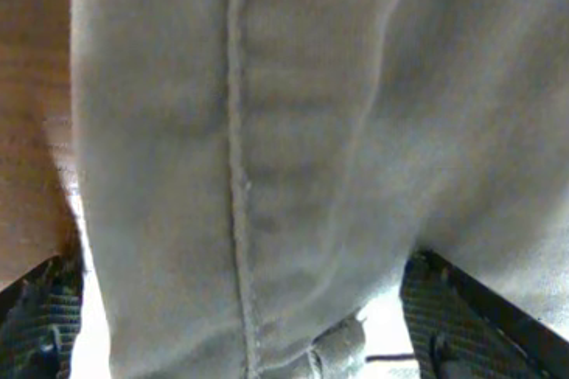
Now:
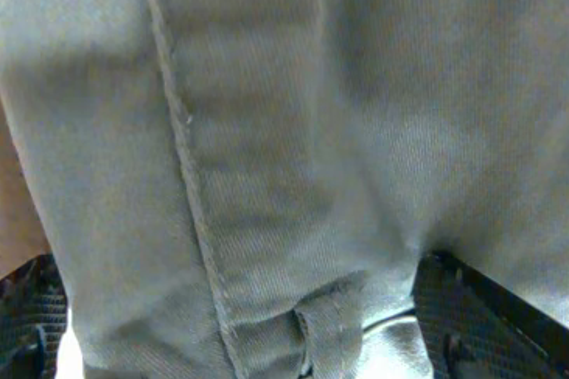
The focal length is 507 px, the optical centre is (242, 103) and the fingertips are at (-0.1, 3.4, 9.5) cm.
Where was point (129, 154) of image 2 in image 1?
[187, 213]
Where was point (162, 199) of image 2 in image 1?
[212, 258]
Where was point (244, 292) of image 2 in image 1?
[273, 339]
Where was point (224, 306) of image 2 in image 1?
[256, 355]
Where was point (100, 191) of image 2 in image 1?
[153, 245]
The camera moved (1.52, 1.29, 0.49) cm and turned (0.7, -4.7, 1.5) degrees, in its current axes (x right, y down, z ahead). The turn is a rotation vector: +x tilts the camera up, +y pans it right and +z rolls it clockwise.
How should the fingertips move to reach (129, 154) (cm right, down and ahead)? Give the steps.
Same point in image 1: (187, 213)
Lens distortion: small
With the camera's turn undone = (187, 213) rotated by (-0.7, 4.7, -1.5) degrees = (232, 220)
Shift in x = 232 - 129 = 103 px
Pixels from centre = 232 - 242 = -10 px
Depth = (focal length * move right - pixels from centre * move ahead) / shift = (507 * 1.52 - (-10) * 0.49) / 103 = (770.64 - (-4.9)) / 103 = 775.54 / 103 = 7.5 cm
Right of the camera = (x - centre x) * depth / focal length = (129 - 242) * 7.5 / 507 = -1.7 cm
Down from the camera = (y - centre y) * depth / focal length = (154 - 103) * 7.5 / 507 = 0.8 cm
Offset = (right, down, depth) - fingertips = (-1.7, 0.8, 7.5) - (-0.1, 3.4, 9.5) = (-1.6, -2.6, -2.0) cm
Between the fingers? no
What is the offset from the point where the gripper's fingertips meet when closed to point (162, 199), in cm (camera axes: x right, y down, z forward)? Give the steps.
Same point in image 1: (212, 258)
Lens distortion: small
With the camera's turn undone = (212, 258) rotated by (-0.7, 4.7, -1.5) degrees = (258, 265)
Shift in x = 258 - 162 = 96 px
Pixels from centre = 258 - 242 = 16 px
Depth = (focal length * move right - pixels from centre * move ahead) / shift = (507 * 1.52 - 16 * 0.49) / 96 = (770.64 - 7.84) / 96 = 762.8 / 96 = 7.9 cm
Right of the camera = (x - centre x) * depth / focal length = (162 - 242) * 7.9 / 507 = -1.2 cm
Down from the camera = (y - centre y) * depth / focal length = (199 - 103) * 7.9 / 507 = 1.5 cm
Offset = (right, down, depth) - fingertips = (-1.2, 1.5, 7.9) - (-0.1, 3.4, 9.5) = (-1.1, -1.9, -1.6) cm
Between the fingers? no
